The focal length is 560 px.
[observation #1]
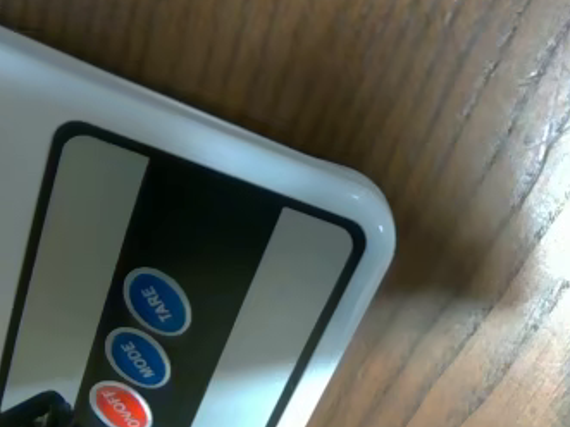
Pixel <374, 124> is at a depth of 4.3 inches.
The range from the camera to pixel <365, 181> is 4.1 inches.
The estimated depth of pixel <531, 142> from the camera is 4.2 inches.
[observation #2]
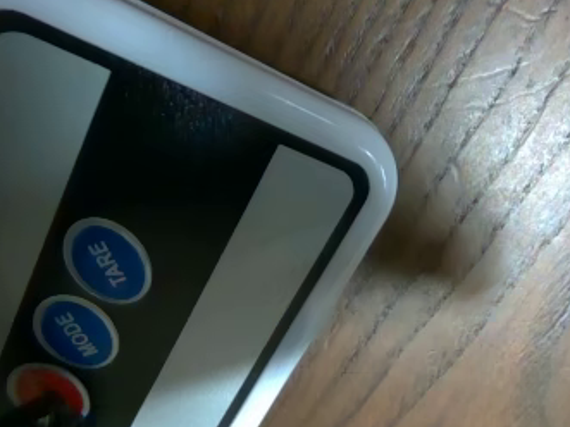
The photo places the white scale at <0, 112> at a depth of 2.9 inches.
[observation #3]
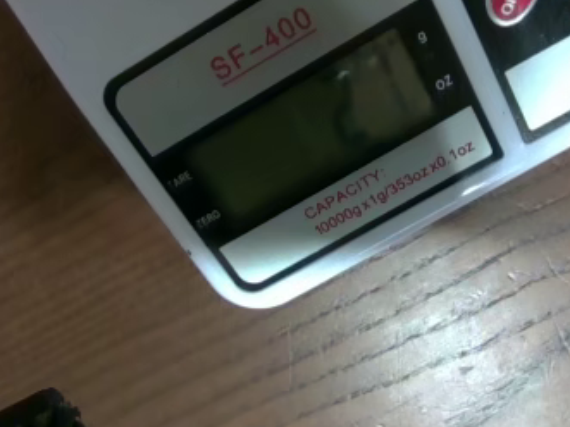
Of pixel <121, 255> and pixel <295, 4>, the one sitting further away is pixel <121, 255>.
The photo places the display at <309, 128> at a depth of 4.7 inches.
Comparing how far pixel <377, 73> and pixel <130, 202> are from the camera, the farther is pixel <130, 202>.
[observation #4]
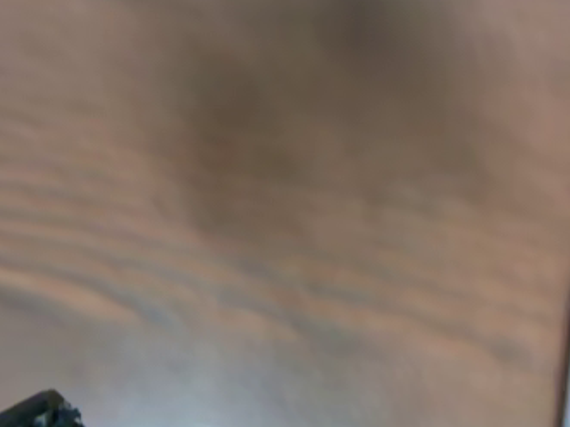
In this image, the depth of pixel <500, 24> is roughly 10.8 inches.
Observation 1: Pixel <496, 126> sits 4.2 inches from the camera.
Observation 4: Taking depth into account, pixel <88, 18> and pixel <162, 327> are 5.6 inches apart.
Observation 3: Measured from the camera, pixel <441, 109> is 4.6 inches away.
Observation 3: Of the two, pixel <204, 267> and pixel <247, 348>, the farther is pixel <247, 348>.
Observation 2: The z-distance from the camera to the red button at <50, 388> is 3.7 inches.
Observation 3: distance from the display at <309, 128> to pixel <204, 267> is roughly 1.6 inches
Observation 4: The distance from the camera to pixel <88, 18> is 10.4 inches.
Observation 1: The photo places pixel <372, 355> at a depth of 5.1 inches.
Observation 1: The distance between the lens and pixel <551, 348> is 4.8 inches.
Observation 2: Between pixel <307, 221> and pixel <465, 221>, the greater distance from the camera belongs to pixel <465, 221>.
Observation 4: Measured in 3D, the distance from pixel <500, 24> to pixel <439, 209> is 3.9 inches.
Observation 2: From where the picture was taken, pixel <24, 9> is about 2.7 inches away.
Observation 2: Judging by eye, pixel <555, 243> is 4.5 inches from the camera.
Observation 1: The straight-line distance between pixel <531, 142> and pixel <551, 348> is 1.9 inches.
